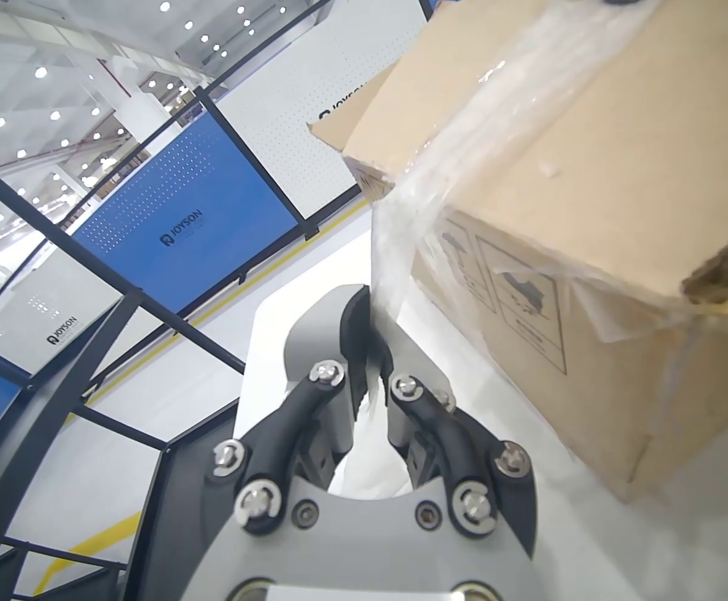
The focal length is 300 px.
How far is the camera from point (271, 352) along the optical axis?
15.97 inches

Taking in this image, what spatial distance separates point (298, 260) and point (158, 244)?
1.078m

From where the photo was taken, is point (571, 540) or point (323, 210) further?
point (323, 210)

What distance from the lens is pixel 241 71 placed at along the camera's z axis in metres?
1.876

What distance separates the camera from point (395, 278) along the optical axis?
11.5 cm

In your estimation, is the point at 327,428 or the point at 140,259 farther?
the point at 140,259

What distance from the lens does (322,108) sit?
1991mm

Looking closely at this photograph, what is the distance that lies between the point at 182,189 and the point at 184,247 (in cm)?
44.2

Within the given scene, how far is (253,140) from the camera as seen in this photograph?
200.3 cm

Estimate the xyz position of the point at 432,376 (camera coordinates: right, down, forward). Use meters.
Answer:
(0.022, 0.024, 0.092)

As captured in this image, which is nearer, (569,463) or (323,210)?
(569,463)

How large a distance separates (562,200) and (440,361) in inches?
7.88

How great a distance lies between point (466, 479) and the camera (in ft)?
0.202

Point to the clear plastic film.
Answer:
(396,254)

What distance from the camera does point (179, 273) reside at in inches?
92.65

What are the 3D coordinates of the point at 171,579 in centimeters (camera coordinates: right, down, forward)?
(-35.2, 50.5, 48.1)

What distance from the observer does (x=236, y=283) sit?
8.561ft

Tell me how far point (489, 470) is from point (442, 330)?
8.41 inches
